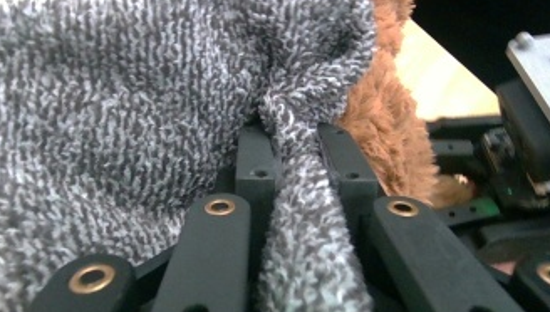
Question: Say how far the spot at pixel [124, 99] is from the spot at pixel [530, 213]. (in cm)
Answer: 17.6 cm

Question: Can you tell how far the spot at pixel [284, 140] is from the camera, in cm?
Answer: 9.5 cm

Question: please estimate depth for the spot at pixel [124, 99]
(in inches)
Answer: 3.9 in

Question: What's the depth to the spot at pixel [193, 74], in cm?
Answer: 10.0 cm

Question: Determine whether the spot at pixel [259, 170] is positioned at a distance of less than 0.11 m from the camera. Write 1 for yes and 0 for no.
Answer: 1

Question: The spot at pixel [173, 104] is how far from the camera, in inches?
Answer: 4.0 in

